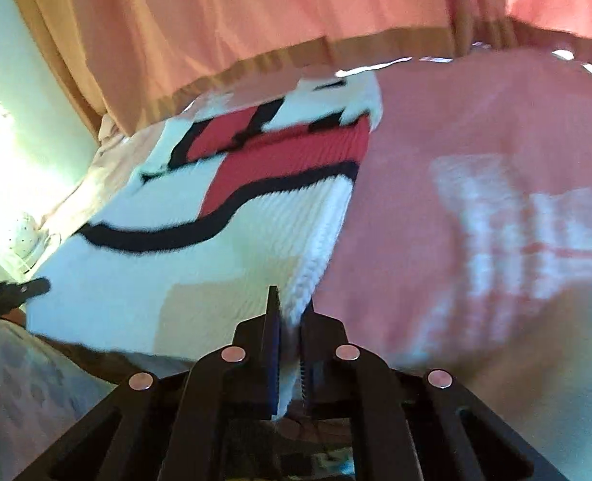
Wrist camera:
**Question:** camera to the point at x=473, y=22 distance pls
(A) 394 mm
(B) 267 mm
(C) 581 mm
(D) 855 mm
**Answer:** A

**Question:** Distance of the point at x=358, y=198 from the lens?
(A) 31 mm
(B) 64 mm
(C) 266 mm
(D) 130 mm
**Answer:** C

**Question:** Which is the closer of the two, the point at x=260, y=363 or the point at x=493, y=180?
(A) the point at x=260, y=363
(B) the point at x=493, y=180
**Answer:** A

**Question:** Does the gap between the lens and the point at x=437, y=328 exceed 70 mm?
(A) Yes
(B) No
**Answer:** A

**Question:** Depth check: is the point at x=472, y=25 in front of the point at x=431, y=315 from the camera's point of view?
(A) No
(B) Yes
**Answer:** A

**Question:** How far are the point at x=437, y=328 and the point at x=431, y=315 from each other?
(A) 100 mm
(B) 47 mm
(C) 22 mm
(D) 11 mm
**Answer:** D

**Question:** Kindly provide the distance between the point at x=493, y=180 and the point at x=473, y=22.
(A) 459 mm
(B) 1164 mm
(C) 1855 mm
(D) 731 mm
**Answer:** A

